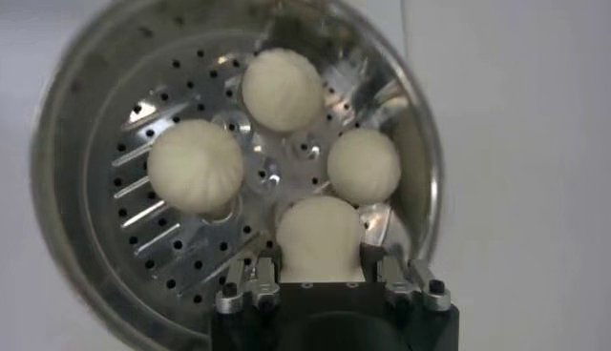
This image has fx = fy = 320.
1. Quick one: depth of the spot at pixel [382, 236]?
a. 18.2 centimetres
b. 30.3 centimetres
b
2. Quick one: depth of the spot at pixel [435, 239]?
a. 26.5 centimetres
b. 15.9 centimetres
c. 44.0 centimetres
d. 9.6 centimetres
a
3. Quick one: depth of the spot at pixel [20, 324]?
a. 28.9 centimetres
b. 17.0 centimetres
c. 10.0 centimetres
a
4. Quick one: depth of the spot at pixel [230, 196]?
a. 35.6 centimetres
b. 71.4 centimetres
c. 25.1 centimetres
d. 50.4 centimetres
c
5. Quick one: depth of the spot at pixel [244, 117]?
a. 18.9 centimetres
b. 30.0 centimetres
b
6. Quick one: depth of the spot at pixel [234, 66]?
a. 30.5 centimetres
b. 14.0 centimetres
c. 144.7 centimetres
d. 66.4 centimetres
a
